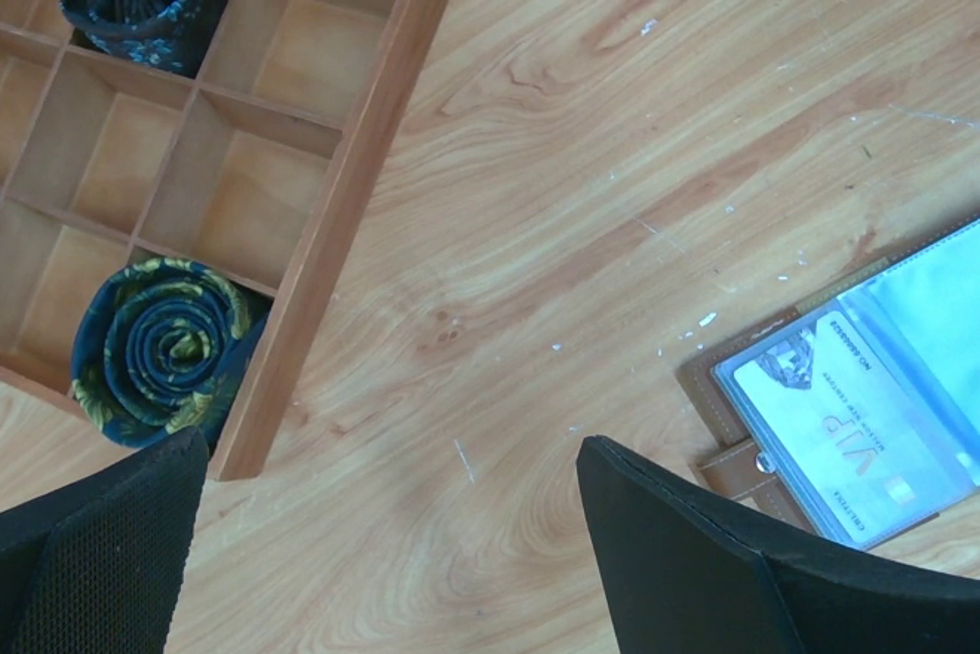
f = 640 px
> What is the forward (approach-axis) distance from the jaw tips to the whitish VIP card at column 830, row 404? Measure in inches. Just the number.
3.2
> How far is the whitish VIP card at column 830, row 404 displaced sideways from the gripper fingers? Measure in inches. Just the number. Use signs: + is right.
7.3
